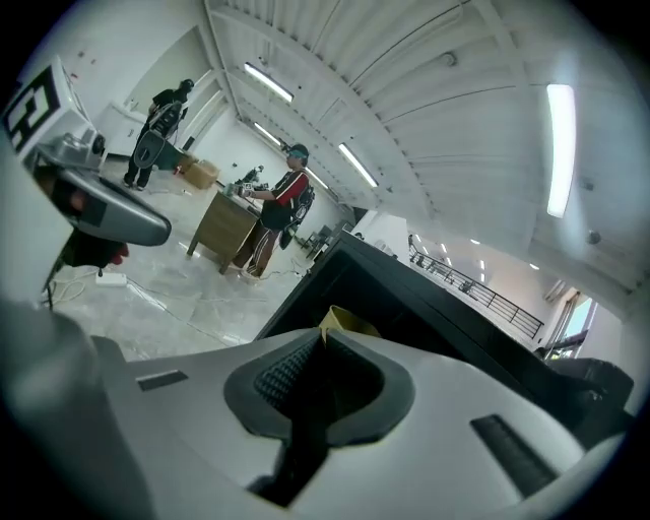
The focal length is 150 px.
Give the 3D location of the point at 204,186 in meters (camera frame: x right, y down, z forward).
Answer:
(-3.056, -1.809, 3.051)

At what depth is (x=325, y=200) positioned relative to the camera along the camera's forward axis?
505.4cm

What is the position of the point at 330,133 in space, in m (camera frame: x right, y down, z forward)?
(0.088, -2.656, 2.738)

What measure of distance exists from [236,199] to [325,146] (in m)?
3.01

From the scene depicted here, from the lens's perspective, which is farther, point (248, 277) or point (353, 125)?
point (353, 125)

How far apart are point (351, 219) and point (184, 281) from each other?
5.22 m

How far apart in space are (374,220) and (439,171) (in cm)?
227.8

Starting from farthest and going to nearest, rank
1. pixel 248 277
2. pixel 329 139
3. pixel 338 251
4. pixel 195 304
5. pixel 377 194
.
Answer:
1. pixel 377 194
2. pixel 329 139
3. pixel 248 277
4. pixel 195 304
5. pixel 338 251

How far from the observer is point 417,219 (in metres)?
3.05

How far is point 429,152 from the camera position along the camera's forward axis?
1.61m

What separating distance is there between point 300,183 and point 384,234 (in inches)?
130.97

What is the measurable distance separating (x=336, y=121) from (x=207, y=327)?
3463 millimetres

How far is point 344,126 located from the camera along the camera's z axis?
226.6 centimetres

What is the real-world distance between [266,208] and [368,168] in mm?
2607

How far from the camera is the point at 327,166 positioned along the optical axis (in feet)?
14.07

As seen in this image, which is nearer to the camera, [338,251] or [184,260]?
[338,251]

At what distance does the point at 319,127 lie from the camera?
276.4 cm

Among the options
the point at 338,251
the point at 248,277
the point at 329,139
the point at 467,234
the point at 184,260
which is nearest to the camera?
the point at 338,251

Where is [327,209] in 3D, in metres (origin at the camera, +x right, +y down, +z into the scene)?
(0.038, -1.691, 5.188)

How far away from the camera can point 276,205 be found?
4.775 ft

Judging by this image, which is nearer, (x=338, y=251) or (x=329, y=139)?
(x=338, y=251)

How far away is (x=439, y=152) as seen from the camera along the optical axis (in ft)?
4.87

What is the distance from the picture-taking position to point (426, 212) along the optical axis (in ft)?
8.70
